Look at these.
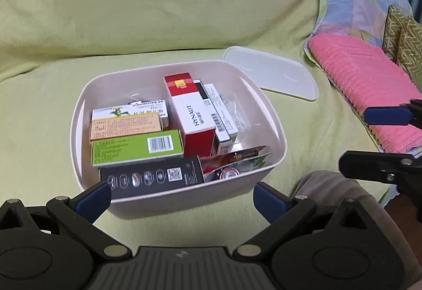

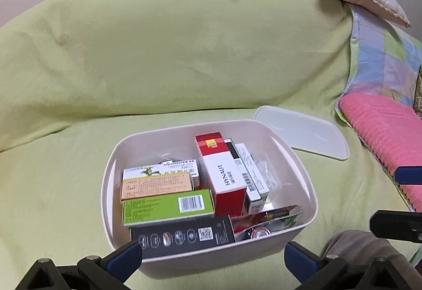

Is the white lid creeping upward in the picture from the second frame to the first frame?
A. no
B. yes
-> B
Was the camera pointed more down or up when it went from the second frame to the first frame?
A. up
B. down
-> B
